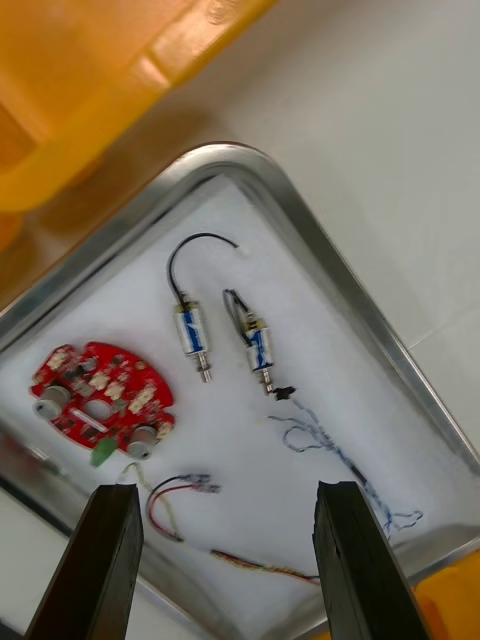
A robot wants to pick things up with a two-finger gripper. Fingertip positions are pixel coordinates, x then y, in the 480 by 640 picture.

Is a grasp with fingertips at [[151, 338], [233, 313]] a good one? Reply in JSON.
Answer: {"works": true}

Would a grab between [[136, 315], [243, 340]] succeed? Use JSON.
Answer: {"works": true}

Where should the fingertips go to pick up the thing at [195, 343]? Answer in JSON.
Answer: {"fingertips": [[165, 344], [223, 336]]}

